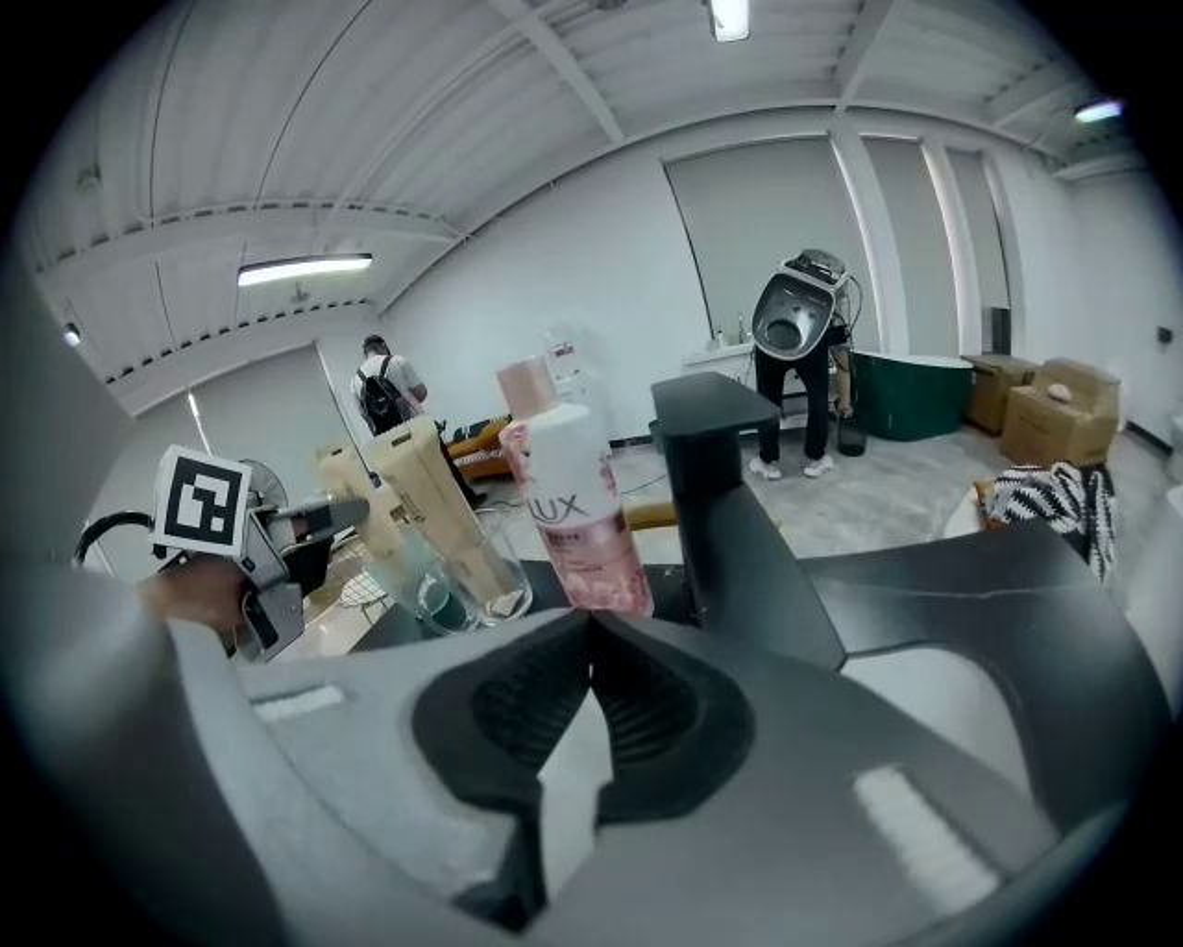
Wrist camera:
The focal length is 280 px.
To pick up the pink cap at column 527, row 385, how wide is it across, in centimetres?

2.5 centimetres.

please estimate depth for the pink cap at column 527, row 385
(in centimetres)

14.5 centimetres.

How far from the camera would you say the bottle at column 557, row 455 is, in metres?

0.151 metres.

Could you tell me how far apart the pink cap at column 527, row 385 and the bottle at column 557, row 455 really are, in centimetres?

4.1 centimetres.

